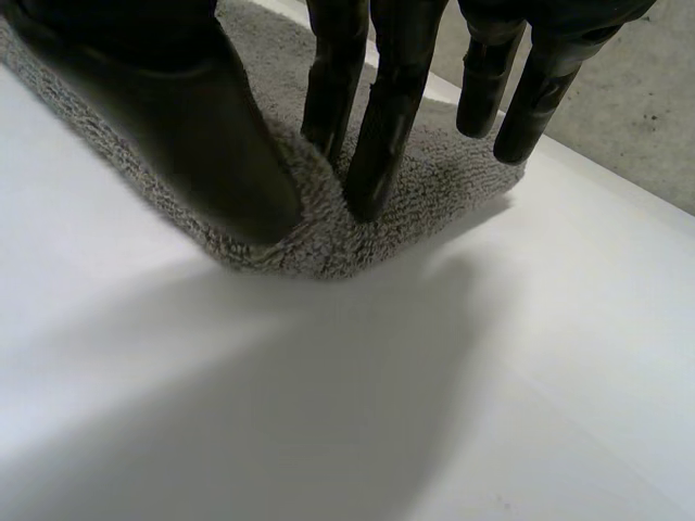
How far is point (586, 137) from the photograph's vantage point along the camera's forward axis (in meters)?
0.584

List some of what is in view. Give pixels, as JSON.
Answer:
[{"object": "towel", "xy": [434, 173]}]

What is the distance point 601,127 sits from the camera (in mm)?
571

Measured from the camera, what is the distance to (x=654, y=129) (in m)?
0.536

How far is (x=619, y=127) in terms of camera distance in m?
0.558

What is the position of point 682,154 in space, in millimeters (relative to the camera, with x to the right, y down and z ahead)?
(419, -127, 524)

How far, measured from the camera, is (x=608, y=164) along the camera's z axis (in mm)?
574

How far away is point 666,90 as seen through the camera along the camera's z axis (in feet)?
1.705

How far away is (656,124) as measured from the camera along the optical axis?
1.749 ft

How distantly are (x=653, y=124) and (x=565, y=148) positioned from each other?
10.1cm

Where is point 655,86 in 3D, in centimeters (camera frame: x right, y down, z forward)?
(38.7, -21.2, 52.5)

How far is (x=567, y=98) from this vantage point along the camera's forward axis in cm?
58.8
